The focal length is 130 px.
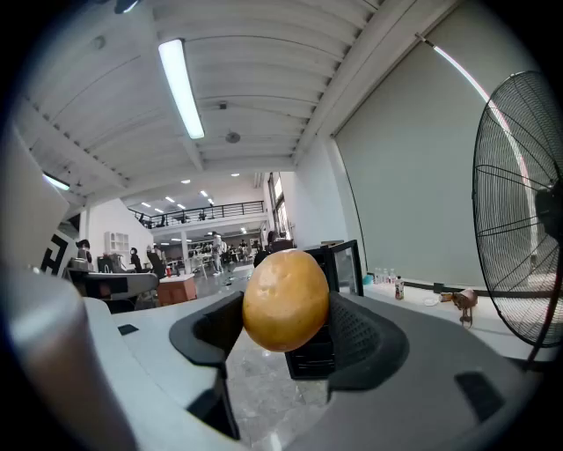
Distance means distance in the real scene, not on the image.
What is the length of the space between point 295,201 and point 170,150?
9.773 feet

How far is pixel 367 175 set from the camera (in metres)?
1.521

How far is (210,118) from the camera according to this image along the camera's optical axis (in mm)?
1535

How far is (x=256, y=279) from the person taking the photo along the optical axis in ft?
0.295

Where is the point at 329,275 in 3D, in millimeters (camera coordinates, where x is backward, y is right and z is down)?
(-731, 270, 285)

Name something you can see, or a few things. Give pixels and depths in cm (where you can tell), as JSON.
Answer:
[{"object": "dark box", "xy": [342, 265]}, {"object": "fruit", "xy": [286, 300], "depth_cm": 7.5}]

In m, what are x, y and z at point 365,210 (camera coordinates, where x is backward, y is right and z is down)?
(-1.640, 1.122, -0.226)

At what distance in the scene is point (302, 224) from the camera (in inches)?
125.37

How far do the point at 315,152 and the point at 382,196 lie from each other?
1436 millimetres

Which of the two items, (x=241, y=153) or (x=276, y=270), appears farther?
(x=241, y=153)

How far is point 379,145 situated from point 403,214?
0.851 meters

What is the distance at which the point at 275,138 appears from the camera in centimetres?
235.6

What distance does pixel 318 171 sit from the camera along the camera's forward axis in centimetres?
222.9

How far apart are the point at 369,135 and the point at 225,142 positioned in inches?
92.73

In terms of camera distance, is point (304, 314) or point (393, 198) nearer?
point (304, 314)

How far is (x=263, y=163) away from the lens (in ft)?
9.325

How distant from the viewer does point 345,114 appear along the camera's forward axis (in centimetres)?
153.9

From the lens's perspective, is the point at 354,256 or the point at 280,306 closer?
the point at 280,306
